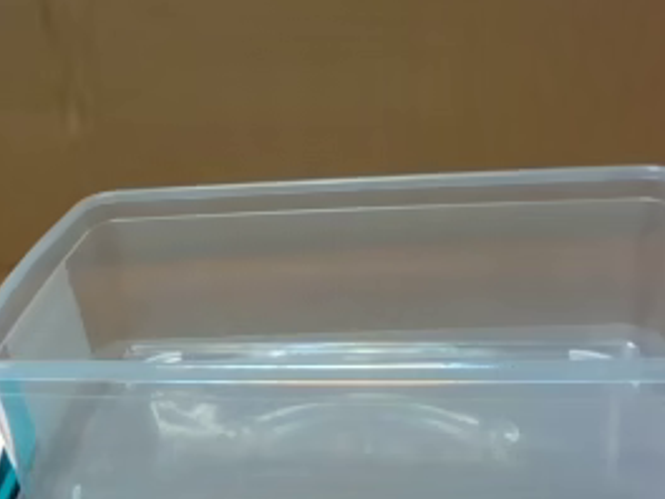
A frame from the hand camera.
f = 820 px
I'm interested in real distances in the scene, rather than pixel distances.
Judging from the image, how far is the spot at pixel (484, 205) from the spot at pixel (618, 46)?
I'd say 21.0 cm.
the depth at the spot at pixel (190, 182)?
That's 60.9 cm.
Under 30 cm from the camera, the spot at pixel (484, 205)? (Y/N)
N
How far into the scene is the spot at pixel (233, 326), counting from the camera?
The spot at pixel (233, 326) sits about 48.1 cm away.
